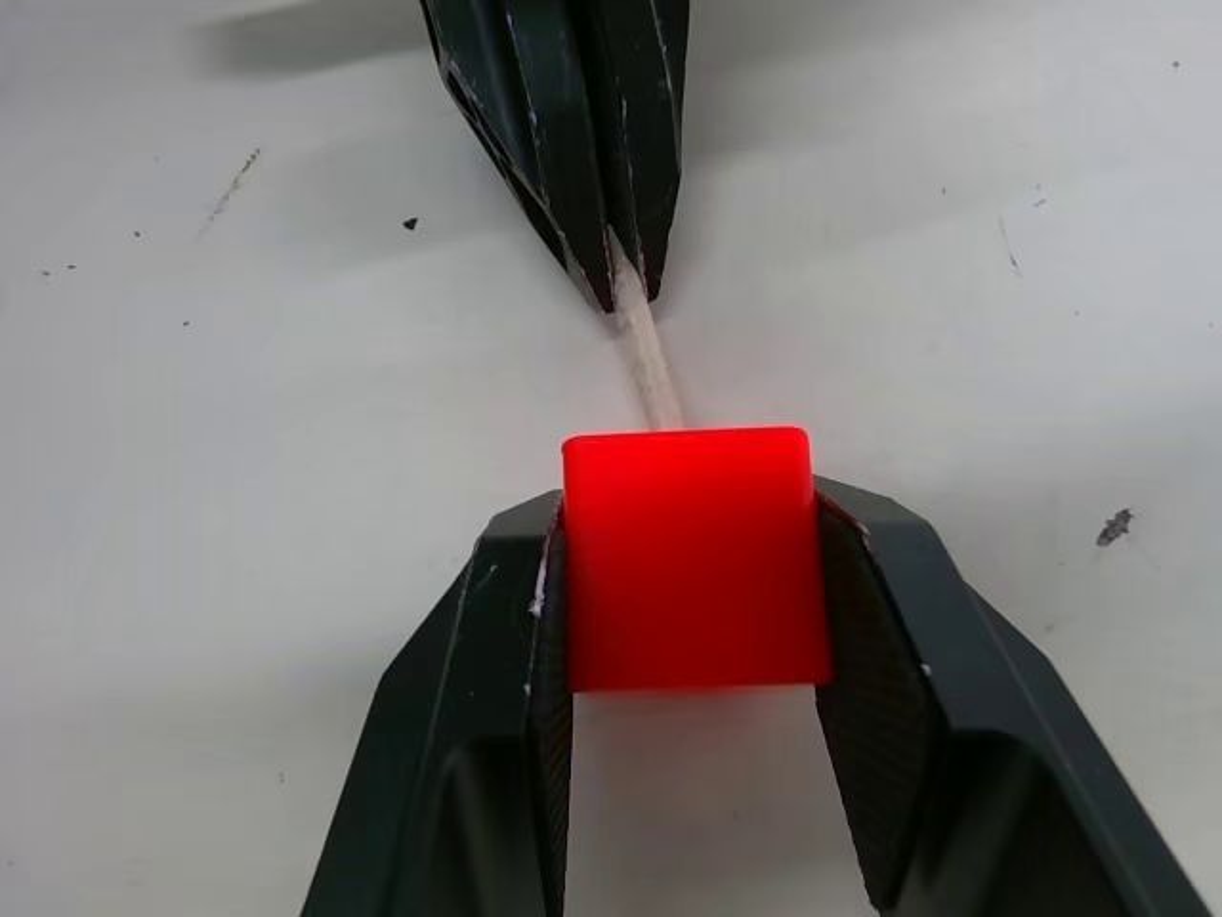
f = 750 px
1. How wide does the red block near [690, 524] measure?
~0.027 m
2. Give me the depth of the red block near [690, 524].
~0.082 m
